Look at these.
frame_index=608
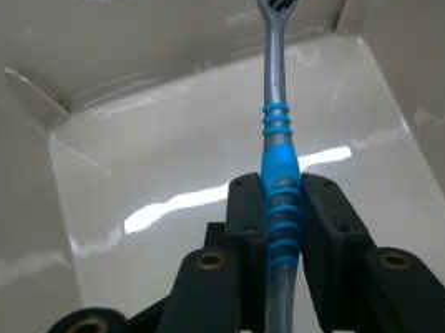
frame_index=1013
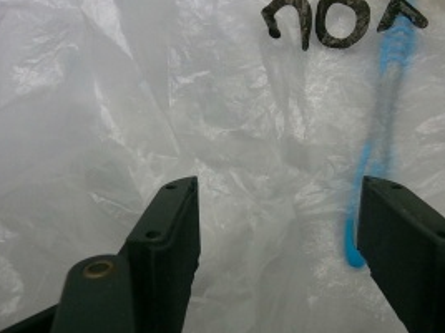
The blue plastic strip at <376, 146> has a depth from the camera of 144 millimetres.
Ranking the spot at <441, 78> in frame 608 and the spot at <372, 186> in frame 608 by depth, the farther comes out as the spot at <372, 186> in frame 608.
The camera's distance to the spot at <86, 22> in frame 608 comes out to 154 millimetres.
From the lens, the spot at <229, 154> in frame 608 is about 178 millimetres away.
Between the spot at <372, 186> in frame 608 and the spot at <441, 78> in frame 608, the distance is 55 millimetres.
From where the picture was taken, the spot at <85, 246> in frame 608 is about 172 millimetres away.
